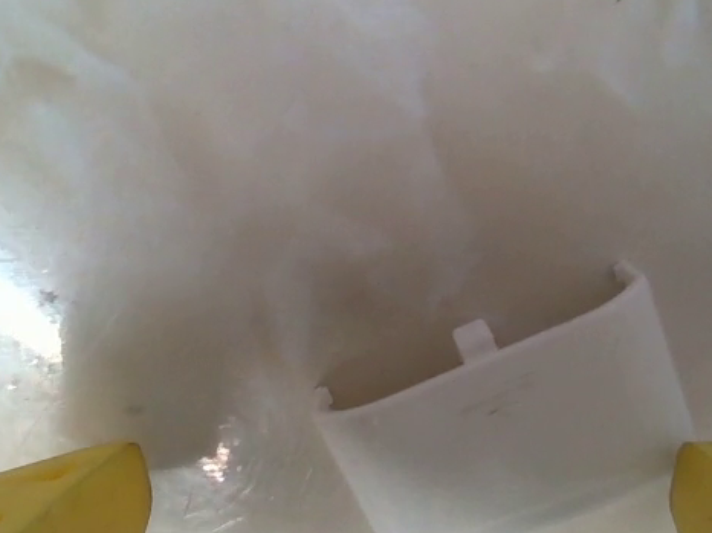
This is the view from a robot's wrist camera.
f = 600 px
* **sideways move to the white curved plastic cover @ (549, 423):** Right 2.2cm.
